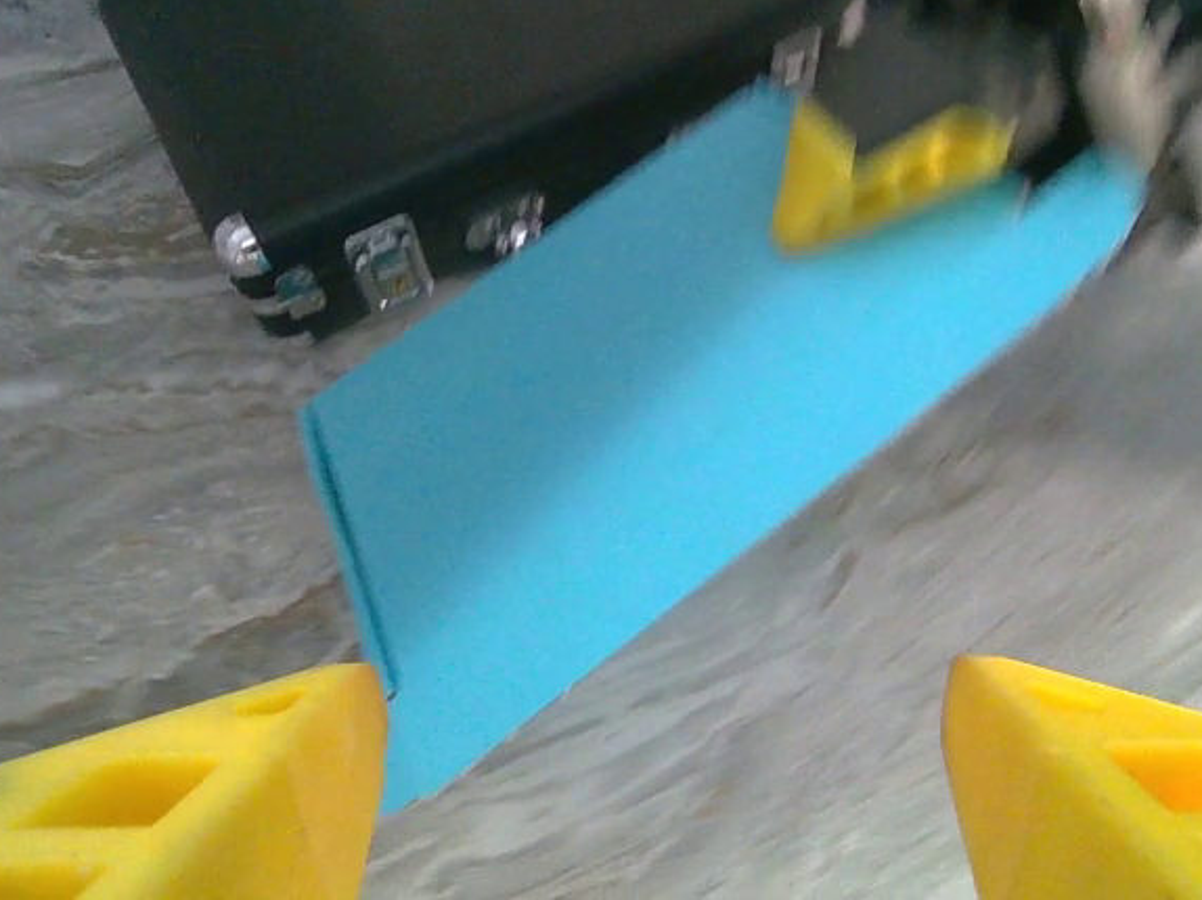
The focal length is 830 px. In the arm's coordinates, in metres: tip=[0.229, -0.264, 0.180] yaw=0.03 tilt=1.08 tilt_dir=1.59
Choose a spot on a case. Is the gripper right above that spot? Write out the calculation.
Case: pixel (390, 88)
Going straight down, the gripper lands at: (649, 877)
Error right in the image ≈ -0.102 m
Error up in the image ≈ 0.259 m
Image right, in the arm's axes = (cos(yaw), sin(yaw)) = (cos(0.03), sin(0.03)) = (1.000, 0.030)
Image up, in the arm's axes = (-sin(yaw), cos(yaw)) = (-0.030, 1.000)
Move = error right × image right + error up × image up = -0.102 × (1.000, 0.030) + 0.259 × (-0.030, 1.000) = (-0.110, 0.256) m
New position = tip + move = (0.229, -0.264) + (-0.110, 0.256) = (0.119, -0.008) m
Length of the move = √((-0.110)² + 0.256²) = 0.279 m
Lined up (within 0.02 m)? 0.279 ≥ 0.02, so no
